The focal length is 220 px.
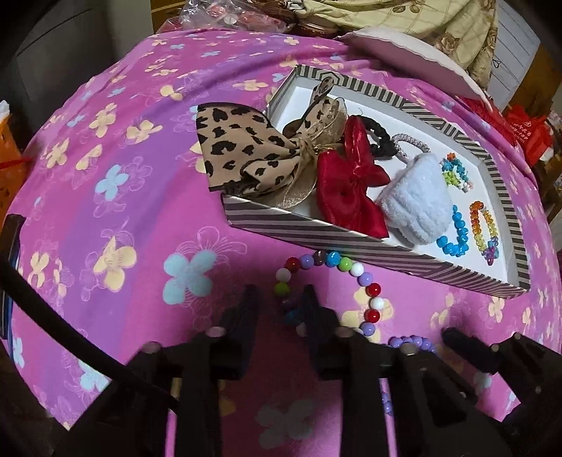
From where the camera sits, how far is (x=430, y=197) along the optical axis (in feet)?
0.394

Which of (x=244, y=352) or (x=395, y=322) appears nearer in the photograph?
(x=244, y=352)

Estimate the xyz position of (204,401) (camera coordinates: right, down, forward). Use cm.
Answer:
(-2.1, 4.6, 4.4)

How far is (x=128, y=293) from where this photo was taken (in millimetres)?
117

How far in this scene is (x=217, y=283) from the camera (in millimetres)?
129

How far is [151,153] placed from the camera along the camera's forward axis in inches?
6.67

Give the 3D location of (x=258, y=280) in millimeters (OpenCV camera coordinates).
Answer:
(-15, 28, 133)

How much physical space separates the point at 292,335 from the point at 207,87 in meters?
0.290

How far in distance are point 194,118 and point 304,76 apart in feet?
0.494

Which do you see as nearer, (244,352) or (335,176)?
(244,352)

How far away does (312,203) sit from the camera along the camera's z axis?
0.125 meters

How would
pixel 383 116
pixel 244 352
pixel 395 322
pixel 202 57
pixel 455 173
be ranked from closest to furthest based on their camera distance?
pixel 244 352
pixel 395 322
pixel 455 173
pixel 383 116
pixel 202 57

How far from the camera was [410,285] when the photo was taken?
142 millimetres

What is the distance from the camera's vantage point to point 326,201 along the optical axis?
0.380ft

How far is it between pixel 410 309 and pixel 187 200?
7.35 inches

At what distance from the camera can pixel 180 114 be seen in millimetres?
198

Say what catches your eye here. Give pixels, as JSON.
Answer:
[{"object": "mixed bead bracelet", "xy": [351, 272]}]

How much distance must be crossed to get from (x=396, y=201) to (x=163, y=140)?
21.4 centimetres
